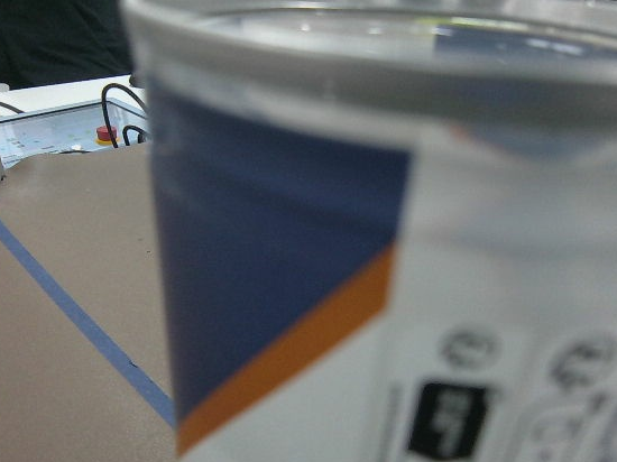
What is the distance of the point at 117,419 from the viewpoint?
264 mm

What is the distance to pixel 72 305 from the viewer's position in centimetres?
34.1

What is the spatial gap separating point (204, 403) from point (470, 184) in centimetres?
8.0

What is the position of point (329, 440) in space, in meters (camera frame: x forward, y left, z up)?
(0.102, -0.004, -0.041)

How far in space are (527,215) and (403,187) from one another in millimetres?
24

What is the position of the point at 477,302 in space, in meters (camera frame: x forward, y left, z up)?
(0.095, -0.031, -0.013)

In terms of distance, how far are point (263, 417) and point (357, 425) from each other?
0.074 feet

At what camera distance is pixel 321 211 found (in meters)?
0.10

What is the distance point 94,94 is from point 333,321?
3.726 feet

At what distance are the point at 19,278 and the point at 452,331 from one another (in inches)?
13.86

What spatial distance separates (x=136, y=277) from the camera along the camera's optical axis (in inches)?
14.65

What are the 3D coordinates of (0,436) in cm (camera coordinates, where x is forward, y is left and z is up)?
(25.0, 15.0, -10.0)

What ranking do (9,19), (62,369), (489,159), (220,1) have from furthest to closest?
1. (9,19)
2. (62,369)
3. (220,1)
4. (489,159)

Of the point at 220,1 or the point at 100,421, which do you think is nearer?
the point at 220,1

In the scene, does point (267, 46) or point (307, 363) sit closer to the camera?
point (307, 363)

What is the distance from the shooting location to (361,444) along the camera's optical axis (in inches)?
3.91

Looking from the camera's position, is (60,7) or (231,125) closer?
(231,125)

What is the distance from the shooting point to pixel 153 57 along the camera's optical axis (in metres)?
0.16

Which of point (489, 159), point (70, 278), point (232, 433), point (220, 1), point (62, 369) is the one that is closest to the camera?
point (489, 159)

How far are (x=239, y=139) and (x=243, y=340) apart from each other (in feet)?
0.14

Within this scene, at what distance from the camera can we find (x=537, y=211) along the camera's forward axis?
9.8 cm

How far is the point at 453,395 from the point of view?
0.313ft

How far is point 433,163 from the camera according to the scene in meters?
0.10
